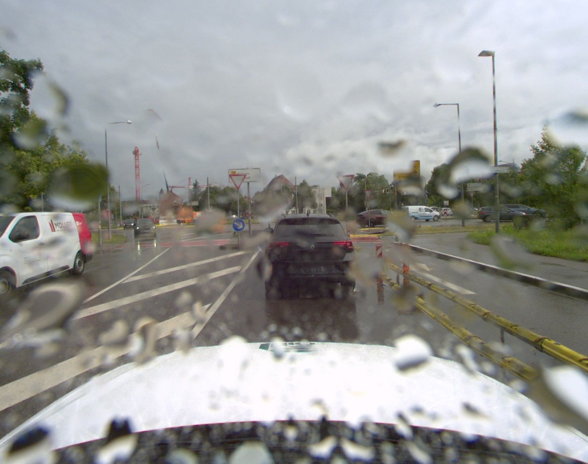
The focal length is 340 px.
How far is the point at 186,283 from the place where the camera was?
25.3ft

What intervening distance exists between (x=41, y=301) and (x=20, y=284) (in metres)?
0.93

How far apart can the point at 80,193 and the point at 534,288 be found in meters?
33.8

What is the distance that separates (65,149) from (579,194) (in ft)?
147

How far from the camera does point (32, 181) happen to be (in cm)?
3113

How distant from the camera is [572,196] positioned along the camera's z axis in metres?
17.8

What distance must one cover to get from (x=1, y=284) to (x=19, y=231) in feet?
4.44

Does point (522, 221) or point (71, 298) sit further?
point (522, 221)

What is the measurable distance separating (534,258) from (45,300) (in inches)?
504

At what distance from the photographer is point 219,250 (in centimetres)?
1523

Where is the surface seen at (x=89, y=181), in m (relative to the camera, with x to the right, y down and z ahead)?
(-18.56, -4.53, 29.99)

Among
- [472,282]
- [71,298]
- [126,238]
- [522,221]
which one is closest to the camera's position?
[472,282]

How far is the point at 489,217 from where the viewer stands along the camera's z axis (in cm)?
3504

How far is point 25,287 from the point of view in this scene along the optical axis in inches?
296

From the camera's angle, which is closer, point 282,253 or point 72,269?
point 282,253

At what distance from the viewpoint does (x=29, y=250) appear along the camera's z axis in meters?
7.64

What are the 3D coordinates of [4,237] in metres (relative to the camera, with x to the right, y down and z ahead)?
(-6.37, 0.11, 7.28)

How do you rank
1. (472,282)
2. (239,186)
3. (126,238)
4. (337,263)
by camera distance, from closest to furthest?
(337,263)
(472,282)
(239,186)
(126,238)

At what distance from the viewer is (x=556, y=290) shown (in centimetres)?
672

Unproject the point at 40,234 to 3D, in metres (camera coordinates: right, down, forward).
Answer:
(-5.99, 0.06, 7.86)

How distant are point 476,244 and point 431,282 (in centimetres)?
802

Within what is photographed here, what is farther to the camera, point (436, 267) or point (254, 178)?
point (254, 178)

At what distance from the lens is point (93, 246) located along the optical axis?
11.0 m
